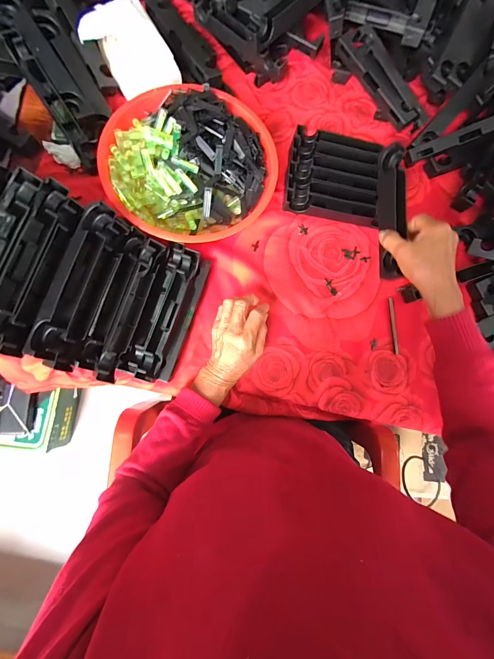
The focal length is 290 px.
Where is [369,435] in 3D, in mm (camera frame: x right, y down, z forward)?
(218, 189, 518)

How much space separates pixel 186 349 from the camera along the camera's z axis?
0.451 m

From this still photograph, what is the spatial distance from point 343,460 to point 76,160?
23.54 inches

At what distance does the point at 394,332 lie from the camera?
19.61 inches

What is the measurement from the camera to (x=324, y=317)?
488mm

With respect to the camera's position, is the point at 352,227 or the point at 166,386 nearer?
the point at 166,386

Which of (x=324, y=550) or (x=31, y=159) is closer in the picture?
(x=324, y=550)

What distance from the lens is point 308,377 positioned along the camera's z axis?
1.530ft

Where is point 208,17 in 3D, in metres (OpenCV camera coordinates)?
(-0.067, -0.548, 0.512)

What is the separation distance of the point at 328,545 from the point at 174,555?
11.6 centimetres

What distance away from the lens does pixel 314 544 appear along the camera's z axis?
209 mm

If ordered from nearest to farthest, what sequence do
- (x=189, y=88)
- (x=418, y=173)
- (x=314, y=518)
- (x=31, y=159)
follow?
(x=314, y=518) < (x=189, y=88) < (x=31, y=159) < (x=418, y=173)

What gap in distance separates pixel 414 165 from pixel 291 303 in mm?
376

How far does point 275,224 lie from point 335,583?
18.18 inches

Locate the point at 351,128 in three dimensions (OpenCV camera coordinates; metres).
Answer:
(0.199, -0.380, 0.553)

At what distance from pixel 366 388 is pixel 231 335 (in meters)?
0.246

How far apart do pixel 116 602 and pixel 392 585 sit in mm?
183

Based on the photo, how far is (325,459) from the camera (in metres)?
0.324

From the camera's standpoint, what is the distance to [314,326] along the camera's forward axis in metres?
0.480

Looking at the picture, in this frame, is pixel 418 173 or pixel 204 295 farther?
pixel 418 173

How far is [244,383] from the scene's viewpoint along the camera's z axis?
460 mm

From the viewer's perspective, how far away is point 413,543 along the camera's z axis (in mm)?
227

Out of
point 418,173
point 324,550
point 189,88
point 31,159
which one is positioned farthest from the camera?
point 418,173
